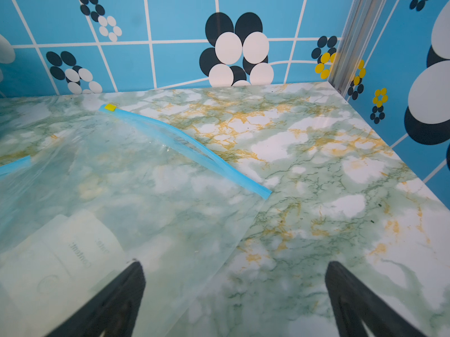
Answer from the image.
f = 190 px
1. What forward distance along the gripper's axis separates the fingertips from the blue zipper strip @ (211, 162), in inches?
6.3in
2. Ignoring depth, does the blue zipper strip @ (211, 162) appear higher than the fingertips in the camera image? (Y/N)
Y
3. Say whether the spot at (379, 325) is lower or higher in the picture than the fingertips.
lower
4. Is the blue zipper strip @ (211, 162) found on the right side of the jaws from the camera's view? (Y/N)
N
